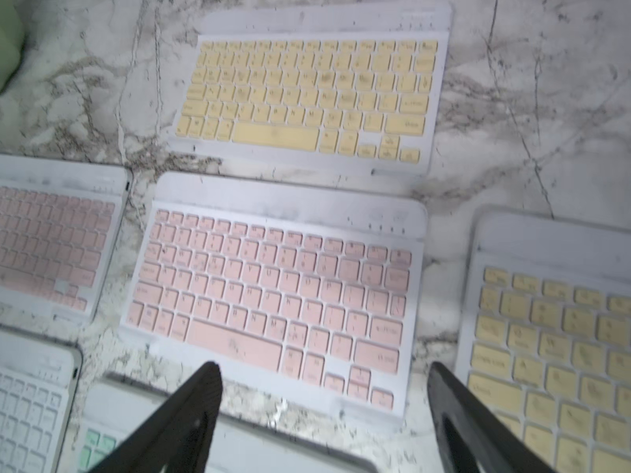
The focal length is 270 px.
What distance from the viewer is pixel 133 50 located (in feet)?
1.049

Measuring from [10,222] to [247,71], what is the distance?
1.051 feet

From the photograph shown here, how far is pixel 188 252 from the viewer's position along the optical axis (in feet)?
0.816

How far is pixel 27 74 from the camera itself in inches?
14.43

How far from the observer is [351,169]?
21.8 cm

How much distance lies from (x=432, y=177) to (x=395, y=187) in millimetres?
29

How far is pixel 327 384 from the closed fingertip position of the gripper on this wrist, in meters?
0.113

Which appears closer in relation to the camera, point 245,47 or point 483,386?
point 483,386

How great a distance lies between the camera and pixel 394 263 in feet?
0.649

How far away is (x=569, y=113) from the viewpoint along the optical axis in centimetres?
18.2

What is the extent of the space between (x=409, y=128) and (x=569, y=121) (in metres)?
0.110

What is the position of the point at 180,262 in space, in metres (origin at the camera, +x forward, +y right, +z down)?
(0.249, -0.124, 0.022)

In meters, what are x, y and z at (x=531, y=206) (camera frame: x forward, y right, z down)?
(0.179, 0.151, -0.020)

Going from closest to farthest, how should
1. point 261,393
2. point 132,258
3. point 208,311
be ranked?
point 261,393
point 208,311
point 132,258

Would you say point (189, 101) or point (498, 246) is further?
point (189, 101)

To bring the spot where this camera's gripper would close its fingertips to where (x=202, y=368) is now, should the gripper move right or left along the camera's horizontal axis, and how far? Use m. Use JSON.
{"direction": "left", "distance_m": 0.041}

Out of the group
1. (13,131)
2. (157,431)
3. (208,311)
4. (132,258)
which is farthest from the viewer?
(13,131)

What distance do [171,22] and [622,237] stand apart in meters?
0.460

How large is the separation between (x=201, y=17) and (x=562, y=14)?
0.344m

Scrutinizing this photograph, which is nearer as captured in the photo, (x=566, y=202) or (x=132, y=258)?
(x=566, y=202)

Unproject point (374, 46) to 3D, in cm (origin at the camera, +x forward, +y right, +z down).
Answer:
(23.2, 5.3, -16.0)

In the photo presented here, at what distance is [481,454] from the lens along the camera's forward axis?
6.5 centimetres

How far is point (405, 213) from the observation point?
201mm

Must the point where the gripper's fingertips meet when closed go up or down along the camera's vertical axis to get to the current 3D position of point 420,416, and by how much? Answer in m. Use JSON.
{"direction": "down", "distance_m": 0.063}

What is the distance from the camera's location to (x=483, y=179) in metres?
0.190

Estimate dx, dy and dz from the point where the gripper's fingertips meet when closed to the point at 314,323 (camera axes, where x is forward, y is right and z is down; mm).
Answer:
(110, -4, 14)

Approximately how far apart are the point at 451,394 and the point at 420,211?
0.462 ft
